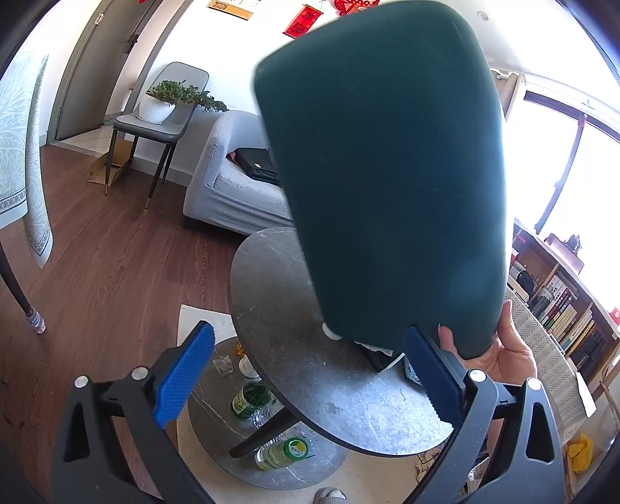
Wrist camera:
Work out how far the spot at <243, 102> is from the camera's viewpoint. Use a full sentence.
From where the picture was taken, the spot at <243, 102> is about 51.3 inches away.
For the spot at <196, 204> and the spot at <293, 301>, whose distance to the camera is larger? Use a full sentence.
Of the spot at <196, 204> and the spot at <293, 301>, the one with the larger depth is the spot at <196, 204>.
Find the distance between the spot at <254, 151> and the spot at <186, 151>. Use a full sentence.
The Euclidean distance from the spot at <254, 151> to the spot at <186, 151> measures 19.6 inches.
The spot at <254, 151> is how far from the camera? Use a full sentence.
The z-distance from the camera to the spot at <254, 151> is 53.9 inches.
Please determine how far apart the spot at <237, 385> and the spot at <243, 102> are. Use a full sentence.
Taking depth into account, the spot at <237, 385> and the spot at <243, 102> are 62.1 inches apart.
